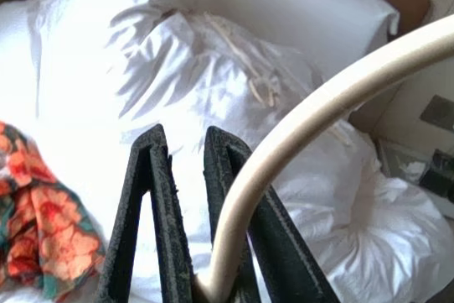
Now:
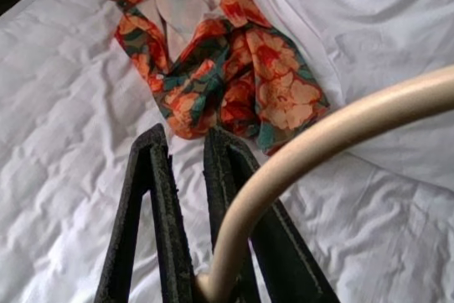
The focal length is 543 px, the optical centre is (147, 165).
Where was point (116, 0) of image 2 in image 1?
out of view
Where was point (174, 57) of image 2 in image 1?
out of view
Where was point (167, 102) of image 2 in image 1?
out of view
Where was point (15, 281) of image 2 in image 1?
out of view
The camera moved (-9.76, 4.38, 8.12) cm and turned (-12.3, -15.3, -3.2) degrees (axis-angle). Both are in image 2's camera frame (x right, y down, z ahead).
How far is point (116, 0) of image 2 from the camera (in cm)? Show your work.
Match in image 1: out of view, so can't triangulate
Estimated depth: about 100.5 cm
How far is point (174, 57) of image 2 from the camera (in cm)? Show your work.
Match in image 1: out of view, so can't triangulate
Estimated depth: about 89.8 cm
